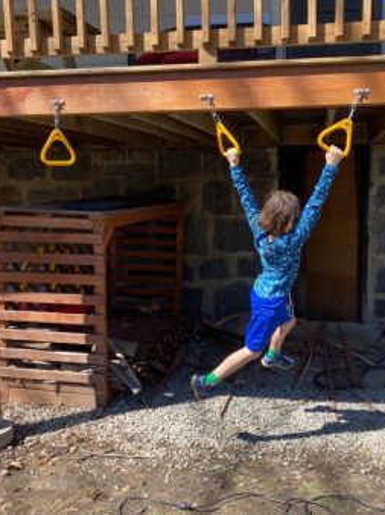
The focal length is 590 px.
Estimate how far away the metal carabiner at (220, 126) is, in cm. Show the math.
Edges: (201, 94), (225, 154)
Real size ≈ 35.5 cm
Size in the image = √((225 − 201)² + (154 − 94)²) = 65 px
Distance = focal length × real size / size in the image = 590 × 35.5 / 65 = 322.2 cm
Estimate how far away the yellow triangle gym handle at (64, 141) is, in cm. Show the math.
Edges: (58, 128), (58, 166)
Real size ≈ 21.7 cm
Size in the image = 166 − 128 = 38 px
Distance = focal length × real size / size in the image = 590 × 21.7 / 38 = 336.9 cm
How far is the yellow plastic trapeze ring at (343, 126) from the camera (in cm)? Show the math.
Edges: (366, 88), (343, 156)
Real size ≈ 38.3 cm
Size in the image = √((366 − 343)² + (156 − 88)²) = 72 px
Distance = focal length × real size / size in the image = 590 × 38.3 / 72 = 313.8 cm
